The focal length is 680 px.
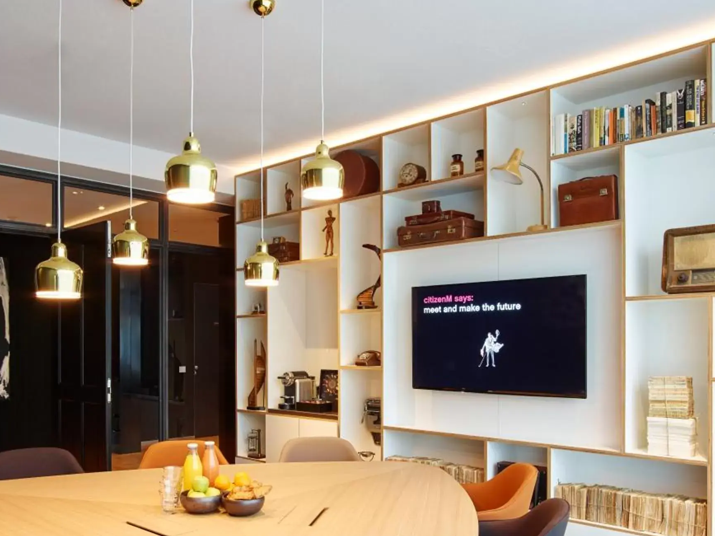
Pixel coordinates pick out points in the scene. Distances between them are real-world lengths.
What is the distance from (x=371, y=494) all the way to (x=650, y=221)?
2.53 meters

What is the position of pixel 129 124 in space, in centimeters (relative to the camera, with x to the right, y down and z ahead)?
(-177, -110, 526)

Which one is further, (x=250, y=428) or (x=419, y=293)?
(x=250, y=428)

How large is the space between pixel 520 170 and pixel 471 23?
1.26 m

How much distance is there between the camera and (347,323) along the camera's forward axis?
18.5 feet

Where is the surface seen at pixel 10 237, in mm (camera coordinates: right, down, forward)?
(-4111, -353, 7799)

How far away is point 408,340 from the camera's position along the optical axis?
17.3ft

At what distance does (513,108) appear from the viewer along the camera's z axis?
188 inches

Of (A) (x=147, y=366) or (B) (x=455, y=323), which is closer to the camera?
(B) (x=455, y=323)

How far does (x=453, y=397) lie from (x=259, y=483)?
7.22 feet

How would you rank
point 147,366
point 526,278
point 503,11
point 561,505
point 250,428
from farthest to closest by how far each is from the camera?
1. point 147,366
2. point 250,428
3. point 526,278
4. point 503,11
5. point 561,505

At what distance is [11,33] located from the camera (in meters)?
3.70

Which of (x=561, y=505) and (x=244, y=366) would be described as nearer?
(x=561, y=505)

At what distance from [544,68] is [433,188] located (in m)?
1.08

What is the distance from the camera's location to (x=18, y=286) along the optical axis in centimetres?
784

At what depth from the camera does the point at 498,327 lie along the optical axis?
4720mm

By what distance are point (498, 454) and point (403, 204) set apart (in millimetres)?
2047

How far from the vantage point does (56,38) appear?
3788 mm

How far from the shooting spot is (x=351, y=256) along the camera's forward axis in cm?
571

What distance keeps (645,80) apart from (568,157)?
24.1 inches

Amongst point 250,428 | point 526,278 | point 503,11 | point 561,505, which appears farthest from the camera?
point 250,428

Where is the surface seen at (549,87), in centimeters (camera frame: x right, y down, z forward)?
(120, -111, 450)

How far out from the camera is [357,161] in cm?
548
